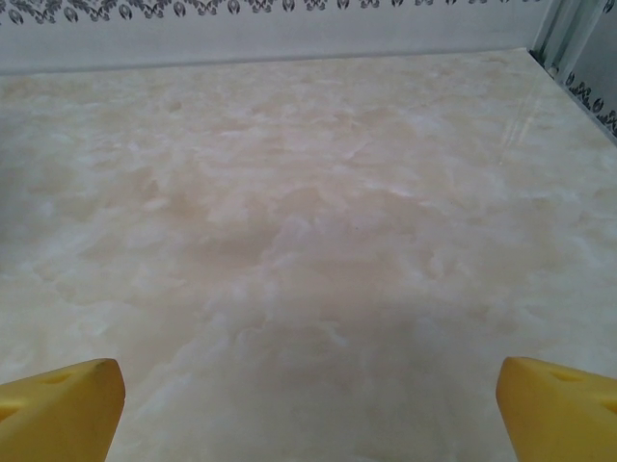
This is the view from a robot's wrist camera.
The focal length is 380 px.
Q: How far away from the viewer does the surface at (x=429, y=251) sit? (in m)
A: Approx. 0.238 meters.
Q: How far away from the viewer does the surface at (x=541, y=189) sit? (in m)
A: Approx. 0.271 meters.
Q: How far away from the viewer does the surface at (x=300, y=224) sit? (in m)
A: Approx. 0.256 meters.
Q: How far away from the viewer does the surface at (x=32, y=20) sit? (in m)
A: Approx. 0.413 meters.
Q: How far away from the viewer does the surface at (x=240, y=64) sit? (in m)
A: Approx. 0.408 meters.
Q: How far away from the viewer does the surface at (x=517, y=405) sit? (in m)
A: Approx. 0.087 meters.
